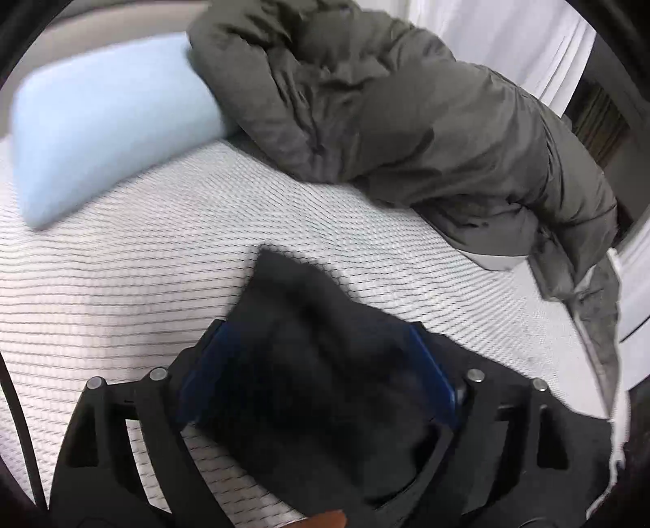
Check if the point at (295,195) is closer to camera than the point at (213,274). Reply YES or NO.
NO.
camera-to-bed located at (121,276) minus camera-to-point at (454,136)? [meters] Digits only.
-0.046
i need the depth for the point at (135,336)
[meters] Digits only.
0.159
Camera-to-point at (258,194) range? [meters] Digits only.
0.308
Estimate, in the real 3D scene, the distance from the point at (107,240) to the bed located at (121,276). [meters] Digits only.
0.057
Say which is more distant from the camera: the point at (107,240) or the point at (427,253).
point at (427,253)
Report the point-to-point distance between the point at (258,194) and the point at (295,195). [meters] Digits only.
0.050
